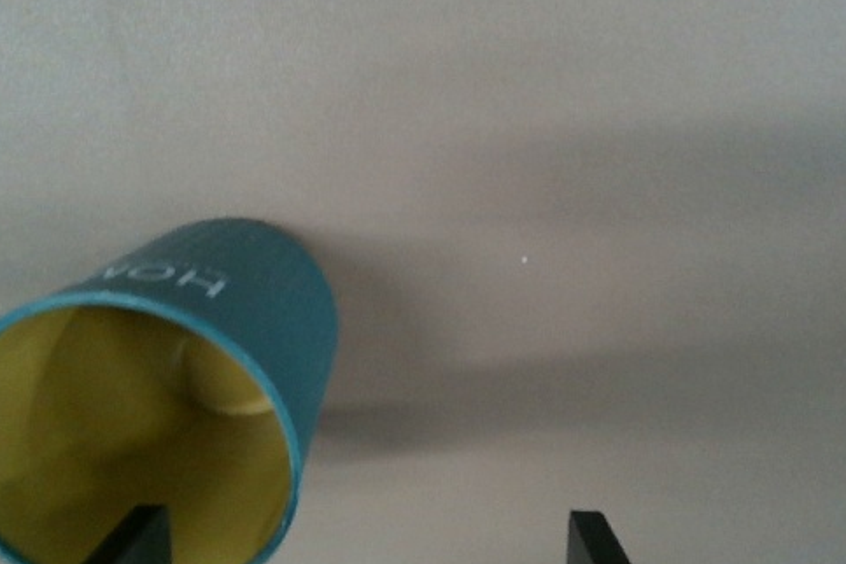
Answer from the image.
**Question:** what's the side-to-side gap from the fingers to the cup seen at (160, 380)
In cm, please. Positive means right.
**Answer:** -8

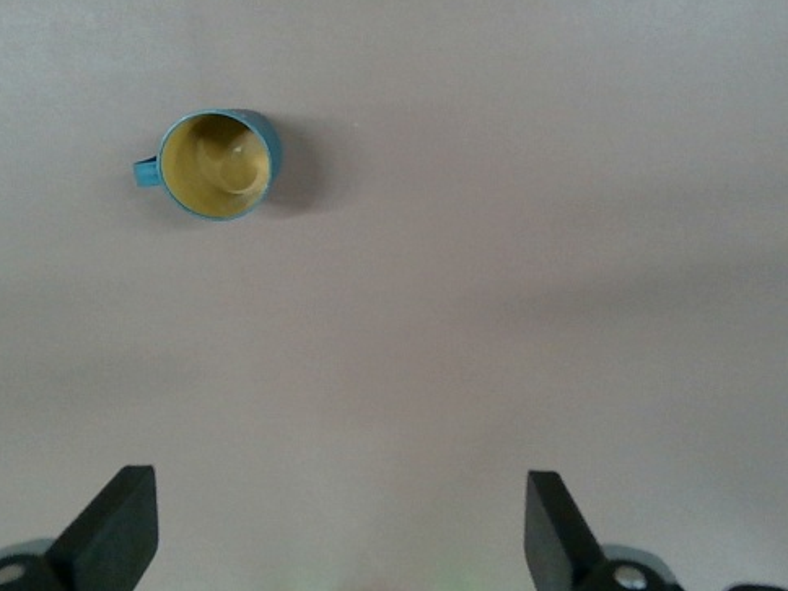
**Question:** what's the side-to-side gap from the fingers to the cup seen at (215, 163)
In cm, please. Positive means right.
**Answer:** -14

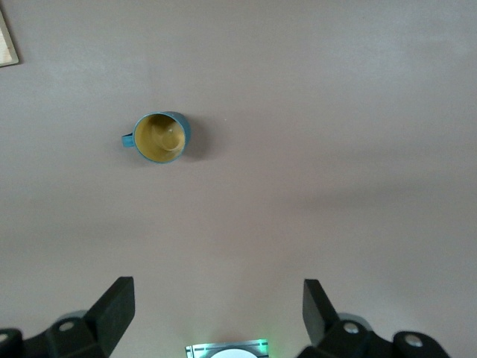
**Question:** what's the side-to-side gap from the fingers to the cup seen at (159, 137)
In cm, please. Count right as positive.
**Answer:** -14

